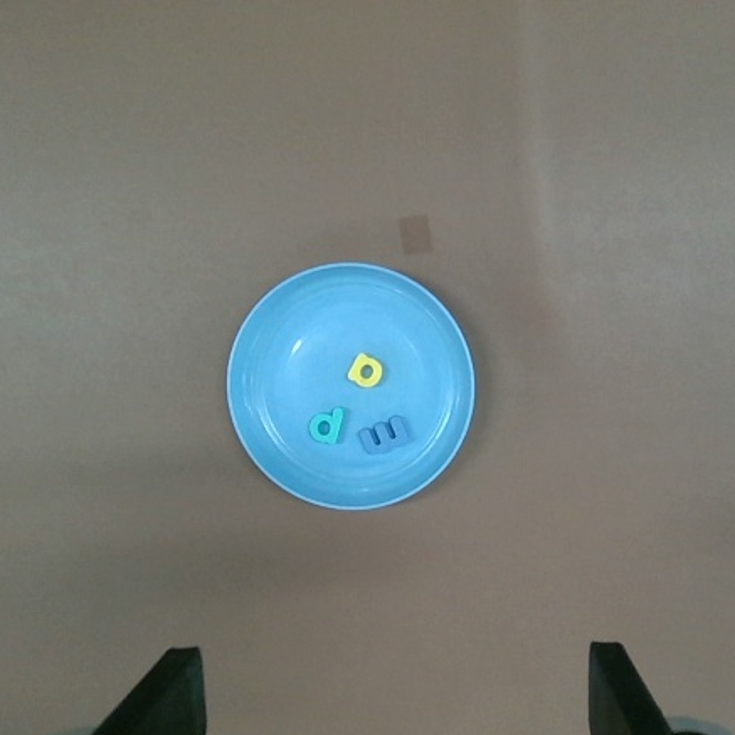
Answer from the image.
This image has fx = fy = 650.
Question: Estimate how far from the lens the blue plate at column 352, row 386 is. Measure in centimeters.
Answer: ~54.1 cm

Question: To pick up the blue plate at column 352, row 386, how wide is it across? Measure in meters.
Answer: ~0.197 m

